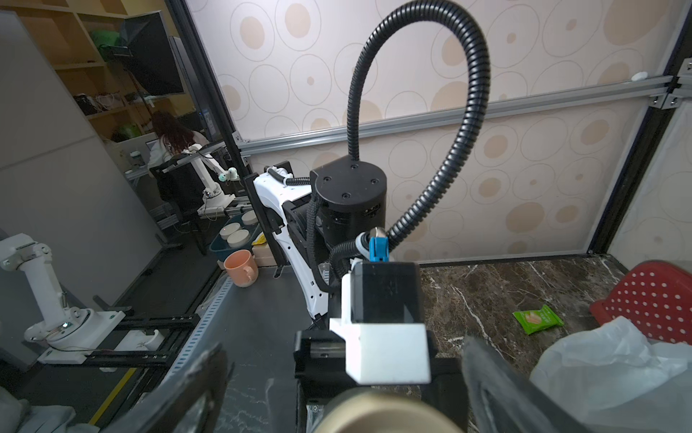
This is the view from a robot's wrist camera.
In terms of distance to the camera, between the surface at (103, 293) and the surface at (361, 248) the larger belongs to the surface at (103, 293).
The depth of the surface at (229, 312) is 765mm.
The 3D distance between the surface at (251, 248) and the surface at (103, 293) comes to 1990mm.
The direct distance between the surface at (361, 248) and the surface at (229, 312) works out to 774mm.
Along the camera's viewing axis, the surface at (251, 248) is 894mm out.
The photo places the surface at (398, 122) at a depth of 600mm.
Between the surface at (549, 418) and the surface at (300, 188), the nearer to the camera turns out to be the surface at (549, 418).
